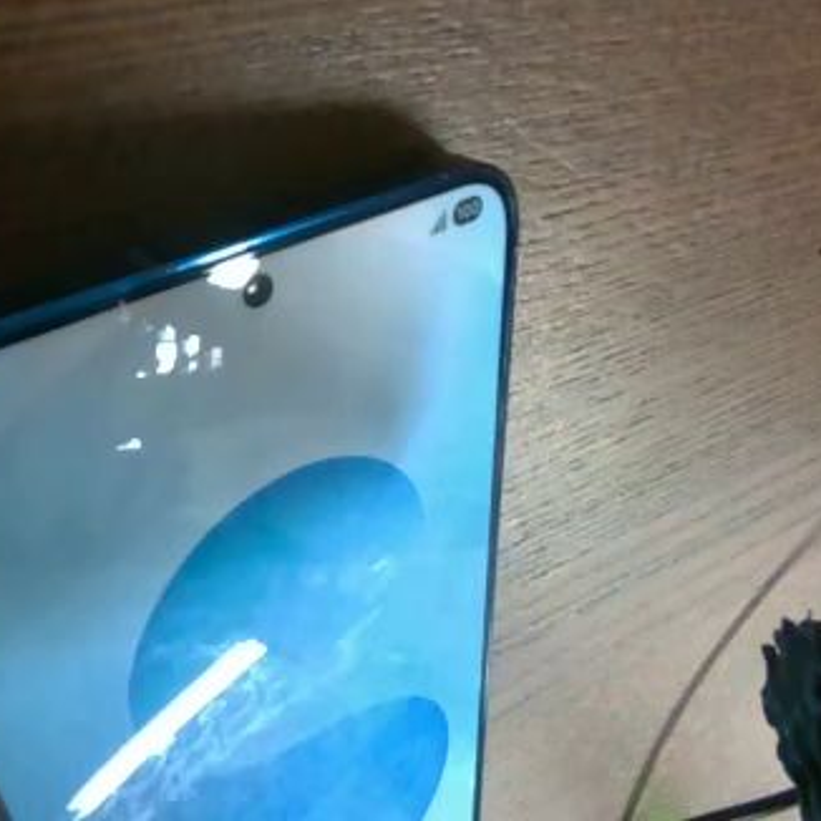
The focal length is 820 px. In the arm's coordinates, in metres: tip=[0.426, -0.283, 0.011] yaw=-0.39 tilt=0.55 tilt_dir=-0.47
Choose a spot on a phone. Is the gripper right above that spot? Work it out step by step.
Phone: at (159, 477)
Where the gripper would land: (345, 585)
Gap right in the picture ~ -0.020 m
Gap up in the picture ~ 0.026 m
Picture right, in the arm's axes = (cos(yaw), sin(yaw)) = (cos(-0.39), sin(-0.39)) = (0.925, -0.380)
Picture up, in the arm's axes = (-sin(yaw), cos(yaw)) = (0.380, 0.925)
Move = gap right * picture right + gap up * picture up = -0.020 * (0.925, -0.380) + 0.026 * (0.380, 0.925) = (-0.009, 0.032) m
Goal = tip + move = (0.426, -0.283) + (-0.009, 0.032) = (0.417, -0.251) m
Length of the move = sqrt((-0.009)**2 + 0.032**2) = 0.033 m
Lined up (within 0.02 m)? 0.033 >= 0.02, so no
